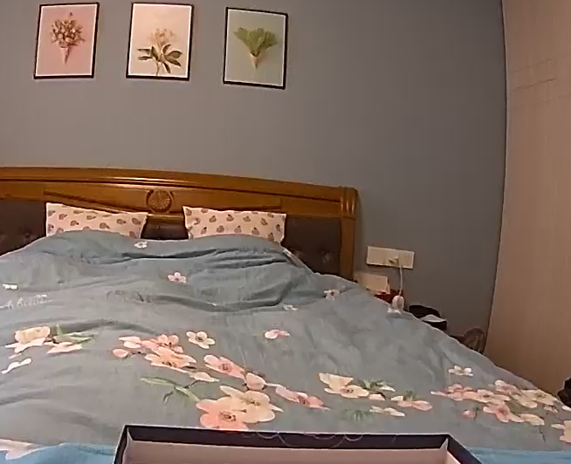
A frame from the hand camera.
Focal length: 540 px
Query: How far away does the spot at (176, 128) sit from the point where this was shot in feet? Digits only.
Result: 8.0
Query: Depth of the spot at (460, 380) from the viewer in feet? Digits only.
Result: 3.6
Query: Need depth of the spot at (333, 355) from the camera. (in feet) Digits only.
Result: 3.9
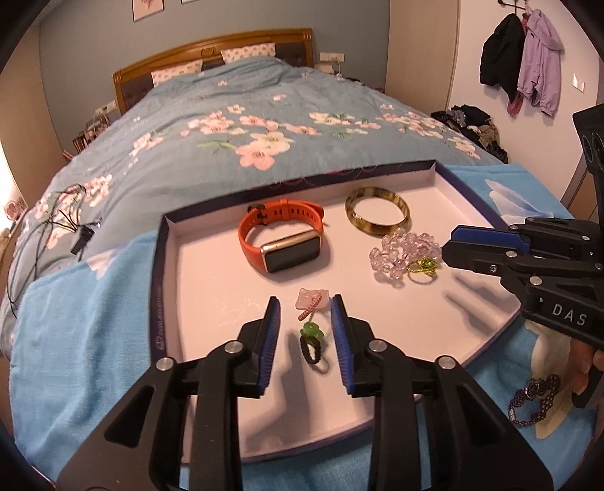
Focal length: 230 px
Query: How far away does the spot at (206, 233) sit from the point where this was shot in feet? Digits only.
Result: 0.6
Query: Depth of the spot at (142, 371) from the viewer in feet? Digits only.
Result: 0.4
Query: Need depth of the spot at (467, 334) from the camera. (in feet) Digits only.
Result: 0.4
